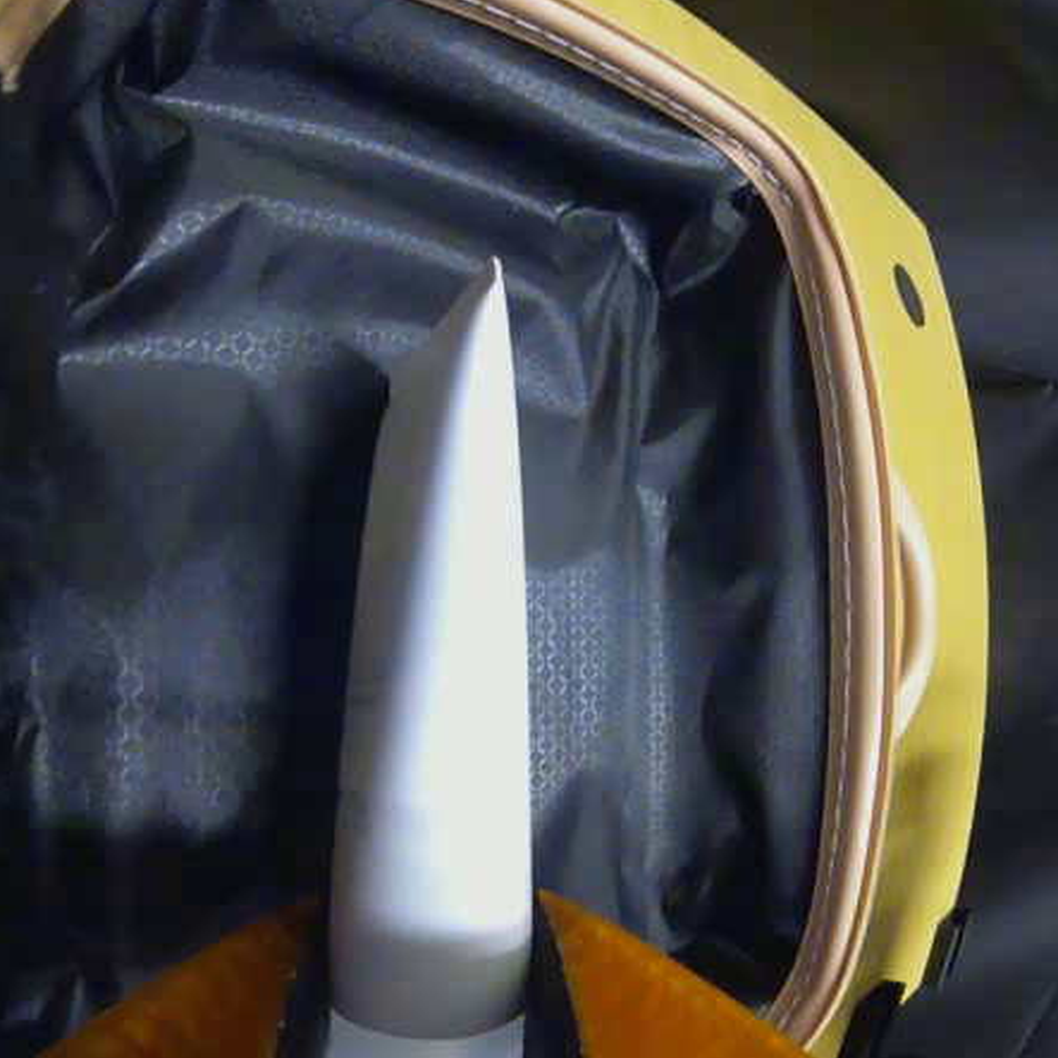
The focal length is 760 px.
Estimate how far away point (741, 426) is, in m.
0.202
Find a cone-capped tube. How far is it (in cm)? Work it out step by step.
Pixel: (433, 822)
Opposite edges: (347, 696), (526, 696)
Apparent size = 526 − 347 = 179 px
True size ≈ 2.8 cm
Depth = focal length × true size ÷ apparent size = 760 × 2.8 ÷ 179 = 11.9 cm
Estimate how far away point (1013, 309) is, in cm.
55.4
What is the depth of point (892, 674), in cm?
17.6
